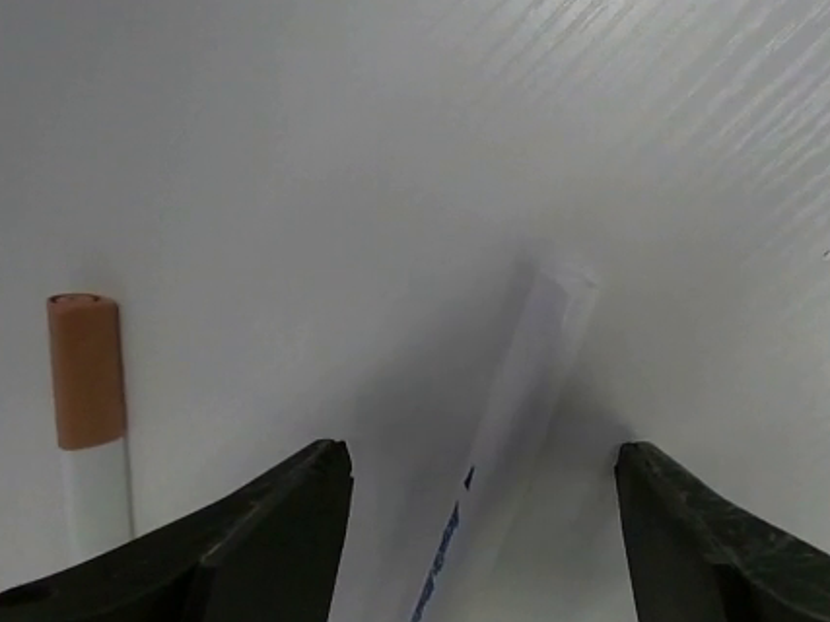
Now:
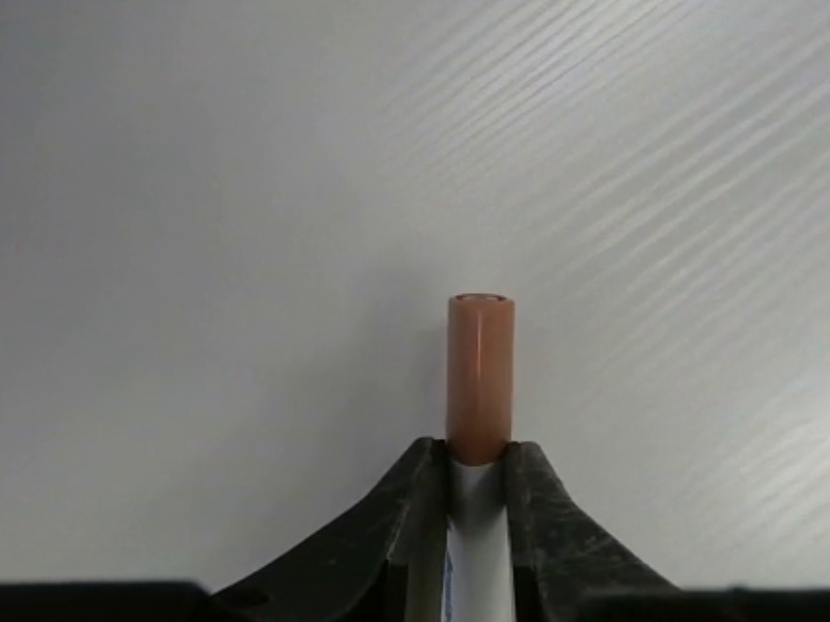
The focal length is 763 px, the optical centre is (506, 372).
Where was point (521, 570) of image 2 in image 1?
on the gripper
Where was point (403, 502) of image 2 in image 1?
on the gripper
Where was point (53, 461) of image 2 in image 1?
out of view
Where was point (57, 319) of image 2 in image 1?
out of view
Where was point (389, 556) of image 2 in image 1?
on the gripper
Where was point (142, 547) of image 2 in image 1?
out of view
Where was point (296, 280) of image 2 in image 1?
[49, 127]
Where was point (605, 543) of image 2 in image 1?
on the gripper
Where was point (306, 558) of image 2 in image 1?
on the gripper
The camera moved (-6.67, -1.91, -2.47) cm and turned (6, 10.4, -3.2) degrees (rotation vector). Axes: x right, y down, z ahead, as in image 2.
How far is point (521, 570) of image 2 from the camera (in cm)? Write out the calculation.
Match in image 1: it moves with the camera, so can't triangulate
Estimated depth ≈ 8.4 cm
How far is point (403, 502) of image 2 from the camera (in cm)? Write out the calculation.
Match in image 1: it moves with the camera, so can't triangulate
Estimated depth ≈ 10.6 cm
